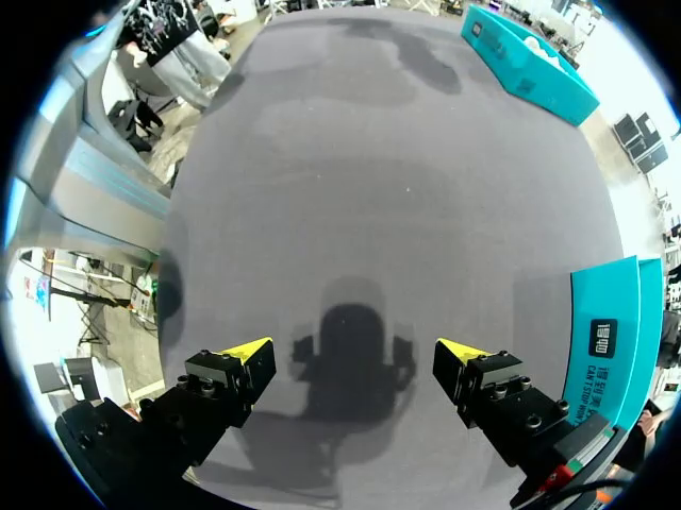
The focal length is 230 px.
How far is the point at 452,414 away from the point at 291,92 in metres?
0.539

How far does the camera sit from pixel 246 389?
2.82 inches

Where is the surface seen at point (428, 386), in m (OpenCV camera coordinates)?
(0.083, 0.142, 0.216)

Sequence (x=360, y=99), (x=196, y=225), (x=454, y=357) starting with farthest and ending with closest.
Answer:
(x=360, y=99), (x=196, y=225), (x=454, y=357)

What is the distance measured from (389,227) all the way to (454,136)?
0.187 m

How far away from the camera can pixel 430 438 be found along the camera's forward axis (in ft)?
0.662

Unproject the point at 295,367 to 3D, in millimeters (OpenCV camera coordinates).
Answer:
(-66, 117, 221)

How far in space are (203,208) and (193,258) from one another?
72 mm

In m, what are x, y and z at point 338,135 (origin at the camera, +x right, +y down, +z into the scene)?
(-0.023, -0.173, 0.272)

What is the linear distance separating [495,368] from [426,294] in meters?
0.177

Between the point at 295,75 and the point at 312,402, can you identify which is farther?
the point at 295,75

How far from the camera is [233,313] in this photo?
9.09 inches

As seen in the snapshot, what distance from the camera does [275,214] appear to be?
0.252 meters

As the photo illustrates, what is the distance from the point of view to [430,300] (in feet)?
0.766

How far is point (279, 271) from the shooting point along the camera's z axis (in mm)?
240

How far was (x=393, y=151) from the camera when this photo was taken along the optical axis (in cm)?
26.7

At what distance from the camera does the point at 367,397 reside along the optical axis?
0.215 metres

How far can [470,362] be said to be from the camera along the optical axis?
0.225 ft

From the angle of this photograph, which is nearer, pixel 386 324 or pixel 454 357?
pixel 454 357

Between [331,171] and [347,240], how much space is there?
9.3 cm

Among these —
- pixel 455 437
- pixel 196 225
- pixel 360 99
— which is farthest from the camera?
pixel 360 99

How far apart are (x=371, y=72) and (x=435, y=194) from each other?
0.914ft

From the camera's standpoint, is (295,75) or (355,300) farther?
(295,75)
